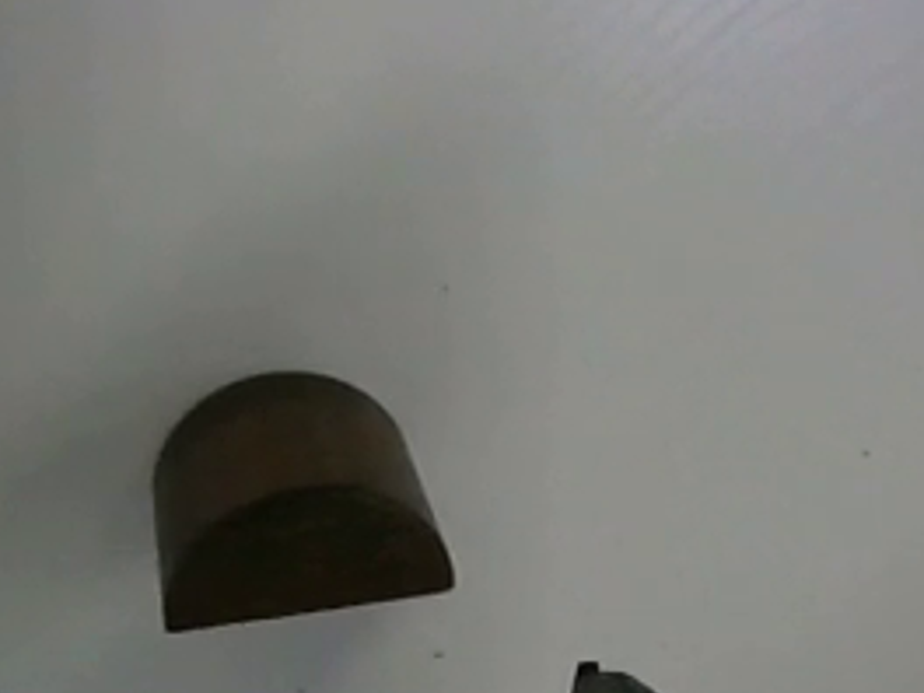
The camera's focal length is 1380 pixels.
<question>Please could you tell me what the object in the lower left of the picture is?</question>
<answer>It is a dark brown half-round block.</answer>
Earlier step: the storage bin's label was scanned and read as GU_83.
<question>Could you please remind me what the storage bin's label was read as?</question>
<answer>The storage bin's label was read as GU_83.</answer>
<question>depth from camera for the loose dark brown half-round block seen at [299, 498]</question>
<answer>15.5 centimetres</answer>
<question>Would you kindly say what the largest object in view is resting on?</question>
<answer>On a pale grey surface</answer>
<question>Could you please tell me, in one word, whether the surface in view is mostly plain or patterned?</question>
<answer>Plain</answer>
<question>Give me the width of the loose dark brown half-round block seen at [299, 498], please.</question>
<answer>3.3 centimetres</answer>
